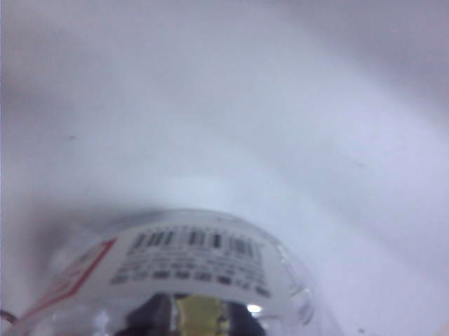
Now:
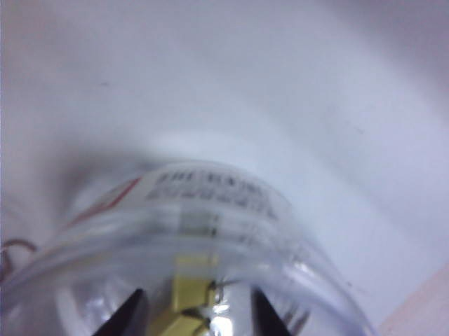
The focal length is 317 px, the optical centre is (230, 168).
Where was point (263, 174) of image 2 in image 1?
[256, 218]
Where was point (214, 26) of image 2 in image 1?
[187, 63]
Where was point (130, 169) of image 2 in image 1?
[108, 223]
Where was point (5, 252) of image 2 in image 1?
out of view
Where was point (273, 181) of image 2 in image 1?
[268, 225]
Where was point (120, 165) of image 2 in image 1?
[97, 220]
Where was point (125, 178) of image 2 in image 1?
[104, 234]
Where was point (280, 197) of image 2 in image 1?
[277, 241]
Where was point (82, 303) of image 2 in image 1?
out of view
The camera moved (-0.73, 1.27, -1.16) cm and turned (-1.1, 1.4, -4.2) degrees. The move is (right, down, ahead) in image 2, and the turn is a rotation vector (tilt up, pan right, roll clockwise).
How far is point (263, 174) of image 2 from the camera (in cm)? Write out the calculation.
In image 1: (256, 218)
Lens distortion: small
Without the rotation = (256, 218) rotated by (1.1, -1.4, 4.2) degrees = (245, 213)
Shift in y = 213 - 174 = 39 px
Pixels from centre = 213 - 168 = 45 px
Depth = (focal length * move down - pixels from centre * move ahead) / shift = (317 * 1.27 - 45 * (-1.16)) / 39 = (402.59 - (-52.2)) / 39 = 454.79 / 39 = 11.7 cm
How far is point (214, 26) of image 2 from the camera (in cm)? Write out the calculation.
In image 1: (187, 63)
Lens distortion: small
Without the rotation = (187, 63) rotated by (1.1, -1.4, 4.2) degrees = (187, 53)
Shift in x = 187 - 214 = -27 px
Pixels from centre = 187 - 230 = -43 px
Depth = (focal length * move right - pixels from centre * move ahead) / shift = (317 * (-0.73) - (-43) * (-1.16)) / (-27) = (-231.41 - 49.88) / (-27) = -281.29 / (-27) = 10.4 cm
